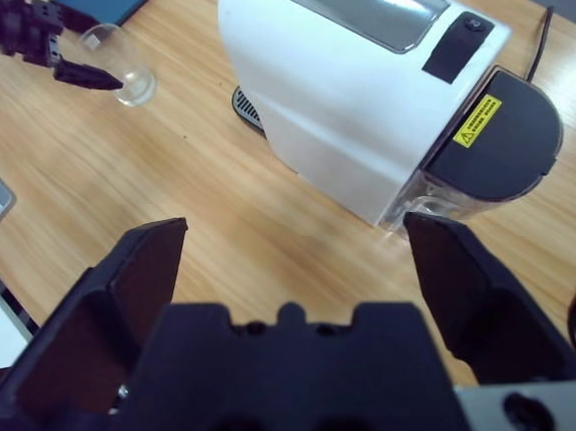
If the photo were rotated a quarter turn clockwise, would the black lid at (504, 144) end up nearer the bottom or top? bottom
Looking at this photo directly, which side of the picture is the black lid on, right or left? right
